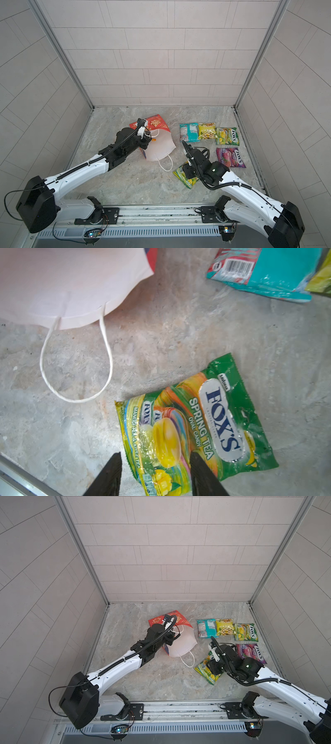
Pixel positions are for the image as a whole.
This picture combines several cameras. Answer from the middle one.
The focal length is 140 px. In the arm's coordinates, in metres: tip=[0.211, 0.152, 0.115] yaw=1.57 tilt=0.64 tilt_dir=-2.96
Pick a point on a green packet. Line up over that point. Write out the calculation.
Green packet: pixel (195, 426)
Where the gripper would land: (164, 436)
Error right in the picture ≈ 0.036 m
Error up in the picture ≈ 0.010 m
Picture right, in the arm's axes = (cos(yaw), sin(yaw)) = (cos(1.57), sin(1.57)) = (0.001, 1.000)
Picture up, in the arm's axes = (-sin(yaw), cos(yaw)) = (-1.000, 0.001)
Move = error right * picture right + error up * picture up = 0.036 * (0.001, 1.000) + 0.010 * (-1.000, 0.001) = (-0.010, 0.036) m
New position = tip + move = (0.211, 0.152) + (-0.010, 0.036) = (0.201, 0.188) m
Length of the move = sqrt((-0.010)^2 + 0.036^2) = 0.037 m
Lined up to begin with (within 0.02 m)? 0.037 >= 0.02, so no
